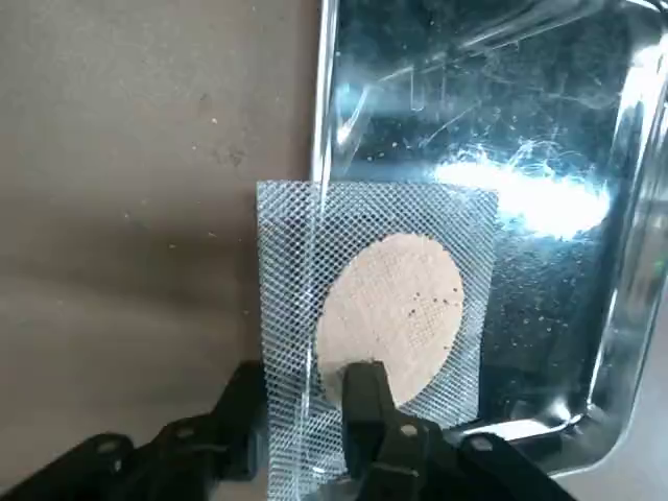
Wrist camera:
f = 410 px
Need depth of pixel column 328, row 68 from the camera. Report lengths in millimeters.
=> 155mm.
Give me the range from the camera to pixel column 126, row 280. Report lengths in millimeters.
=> 149mm.
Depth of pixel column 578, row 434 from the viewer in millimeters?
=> 246mm.
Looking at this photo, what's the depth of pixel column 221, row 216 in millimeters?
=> 155mm.
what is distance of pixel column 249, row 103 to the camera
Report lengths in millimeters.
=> 149mm.
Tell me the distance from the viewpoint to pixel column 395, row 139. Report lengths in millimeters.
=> 171mm.
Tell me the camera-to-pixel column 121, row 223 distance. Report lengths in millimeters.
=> 144mm.
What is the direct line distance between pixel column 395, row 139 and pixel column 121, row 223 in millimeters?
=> 112mm.
